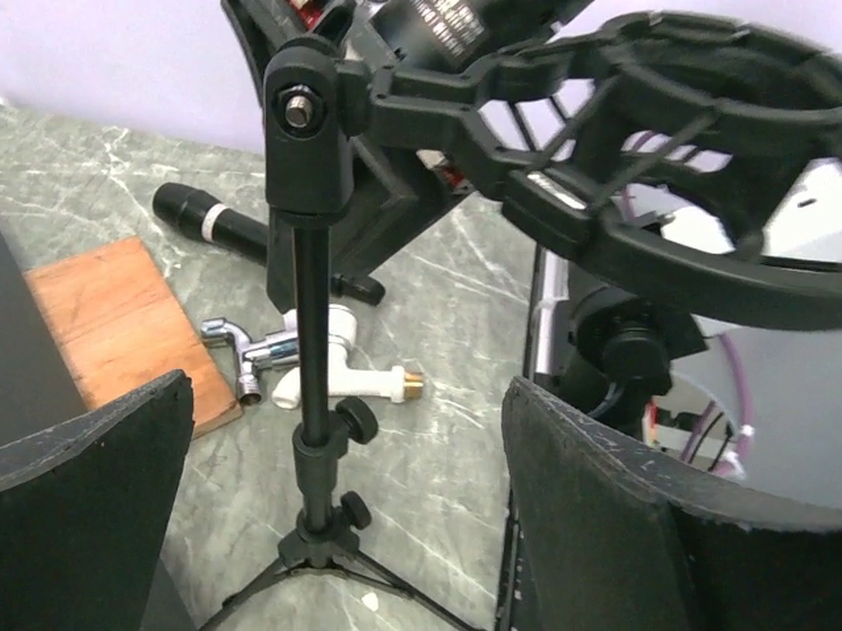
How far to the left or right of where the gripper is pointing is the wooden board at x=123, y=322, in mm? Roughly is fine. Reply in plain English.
About 193 mm to the left.

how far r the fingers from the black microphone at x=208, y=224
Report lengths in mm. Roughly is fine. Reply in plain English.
402 mm away.

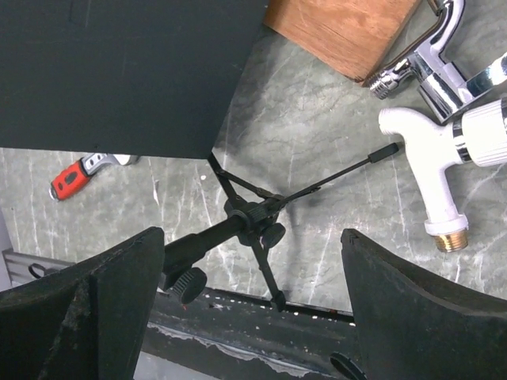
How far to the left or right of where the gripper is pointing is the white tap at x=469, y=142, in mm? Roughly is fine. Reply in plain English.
About 129 mm to the right.

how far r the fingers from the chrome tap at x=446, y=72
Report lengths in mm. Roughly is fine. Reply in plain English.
163 mm away.

